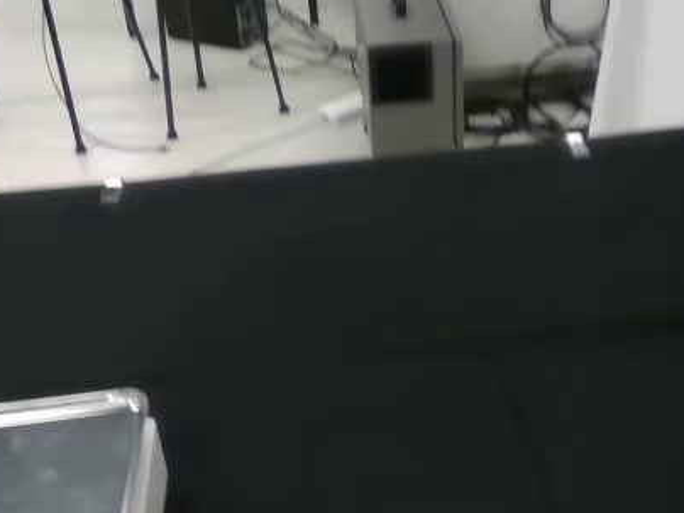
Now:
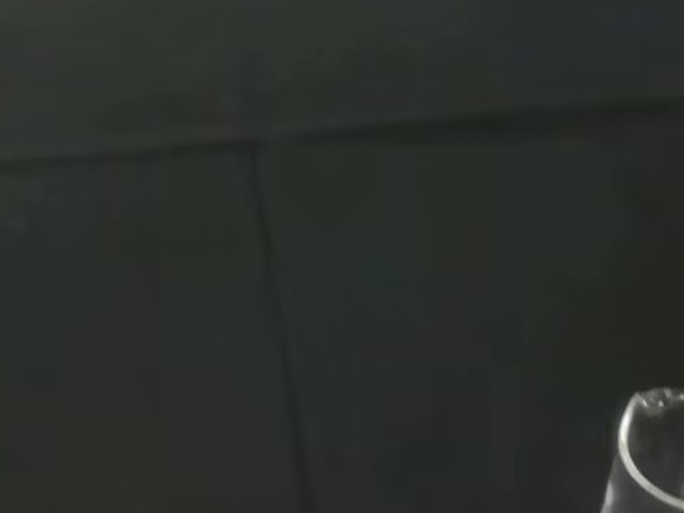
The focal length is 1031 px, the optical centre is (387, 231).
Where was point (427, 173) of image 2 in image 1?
[632, 363]
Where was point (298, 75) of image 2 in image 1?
[520, 284]
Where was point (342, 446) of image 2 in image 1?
out of view
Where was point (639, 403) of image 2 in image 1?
out of view
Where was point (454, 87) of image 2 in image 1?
[643, 292]
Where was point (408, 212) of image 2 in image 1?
[623, 394]
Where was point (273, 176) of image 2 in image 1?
[516, 366]
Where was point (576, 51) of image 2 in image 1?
out of view
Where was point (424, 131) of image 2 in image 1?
[624, 329]
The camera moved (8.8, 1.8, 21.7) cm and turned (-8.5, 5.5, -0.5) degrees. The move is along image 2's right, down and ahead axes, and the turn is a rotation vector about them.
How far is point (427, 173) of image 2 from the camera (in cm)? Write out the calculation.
In image 1: (632, 363)
Lens distortion: small
Corrected for the turn = (632, 363) rotated by (8.5, -5.5, 0.5) degrees = (527, 210)
Shift in x = 527 − 427 = 100 px
Pixels from centre = 527 − 387 = 140 px
Depth = (focal length × move right − pixels from centre × move ahead) ÷ shift = (1031 × 8.8 − 140 × 21.7) ÷ 100 = (9072.8 − 3038) ÷ 100 = 6034.8 ÷ 100 = 60.3 cm
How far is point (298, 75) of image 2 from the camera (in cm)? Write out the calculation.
In image 1: (520, 284)
Lens distortion: small
Corrected for the turn = (520, 284) rotated by (8.5, -5.5, 0.5) degrees = (421, 131)
Shift in x = 421 − 298 = 123 px
Pixels from centre = 421 − 387 = 34 px
Depth = (focal length × move right − pixels from centre × move ahead) ÷ shift = (1031 × 8.8 − 34 × 21.7) ÷ 123 = (9072.8 − 737.8) ÷ 123 = 8335 ÷ 123 = 67.8 cm
